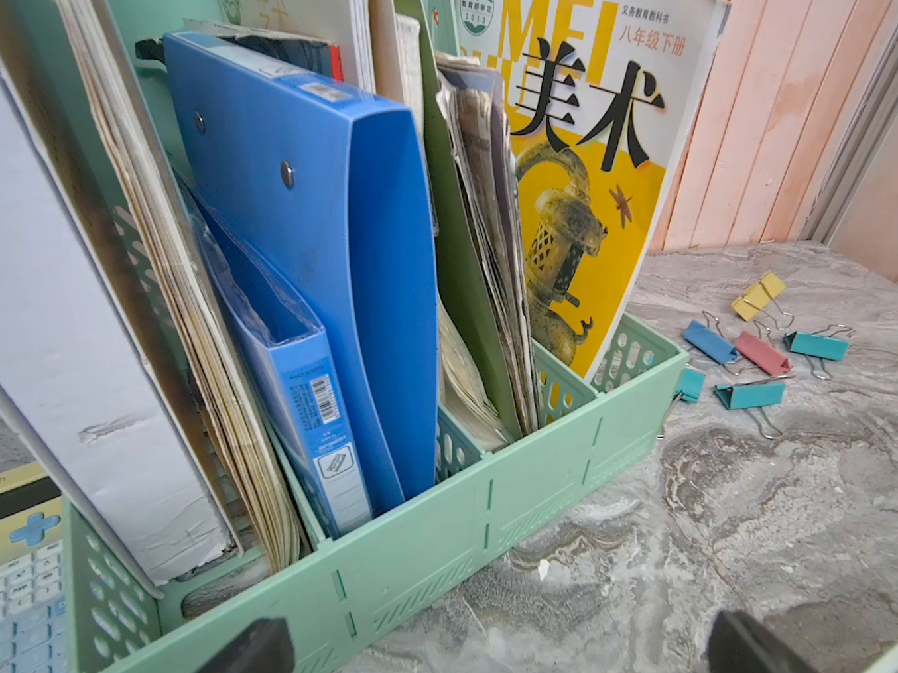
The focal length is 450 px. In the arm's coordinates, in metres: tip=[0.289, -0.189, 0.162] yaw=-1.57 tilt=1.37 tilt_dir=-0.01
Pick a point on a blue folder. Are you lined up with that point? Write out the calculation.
Blue folder: at (306, 154)
Where the gripper would land if lowered vertically: below the picture
Gap right in the picture ≈ -0.062 m
Gap up in the picture ≈ 0.100 m
Picture right, in the arm's axes = (cos(yaw), sin(yaw)) = (cos(-1.57), sin(-1.57)) = (0.001, -1.000)
Picture up, in the arm's axes = (-sin(yaw), cos(yaw)) = (1.000, 0.001)
Move = gap right * picture right + gap up * picture up = -0.062 * (0.001, -1.000) + 0.100 * (1.000, 0.001) = (0.100, 0.062) m
Target = tip + move = (0.289, -0.189) + (0.100, 0.062) = (0.389, -0.127) m
Distance to move = sqrt(0.100^2 + 0.062^2) = 0.118 m
Lined up (within 0.02 m)? 0.118 >= 0.02, so no
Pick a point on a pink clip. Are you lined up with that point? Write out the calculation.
Pink clip: at (752, 345)
Where the gripper would land if lowered vertically: below the picture
Gap right in the picture ≈ 0.260 m
Gap up in the picture ≈ 0.321 m
Picture right, in the arm's axes = (cos(yaw), sin(yaw)) = (cos(-1.57), sin(-1.57)) = (0.001, -1.000)
Picture up, in the arm's axes = (-sin(yaw), cos(yaw)) = (1.000, 0.001)
Move = gap right * picture right + gap up * picture up = 0.260 * (0.001, -1.000) + 0.321 * (1.000, 0.001) = (0.321, -0.260) m
Target = tip + move = (0.289, -0.189) + (0.321, -0.260) = (0.610, -0.449) m
Distance to move = sqrt(0.321^2 + (-0.260)^2) = 0.413 m
Lined up (within 0.02 m)? 0.413 >= 0.02, so no
